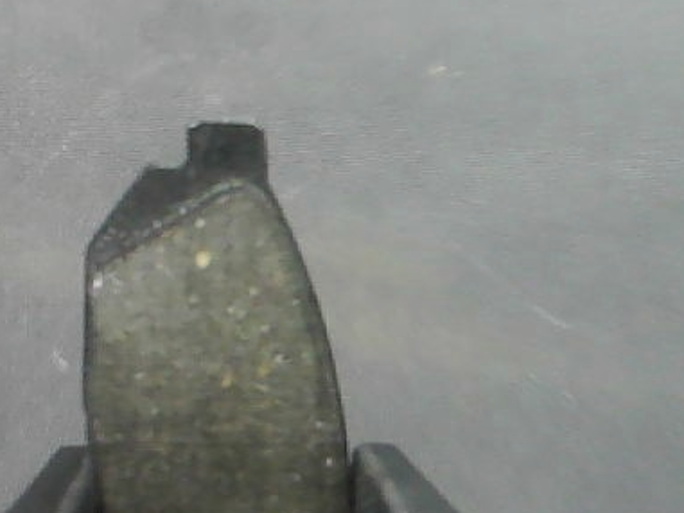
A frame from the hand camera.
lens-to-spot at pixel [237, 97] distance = 44 cm
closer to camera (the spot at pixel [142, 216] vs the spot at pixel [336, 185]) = The spot at pixel [142, 216]
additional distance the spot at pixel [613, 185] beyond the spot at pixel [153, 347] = 33 cm
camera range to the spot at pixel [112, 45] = 45 cm
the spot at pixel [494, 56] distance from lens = 49 cm
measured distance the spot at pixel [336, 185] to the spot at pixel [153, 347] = 31 cm
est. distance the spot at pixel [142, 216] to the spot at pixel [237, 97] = 33 cm
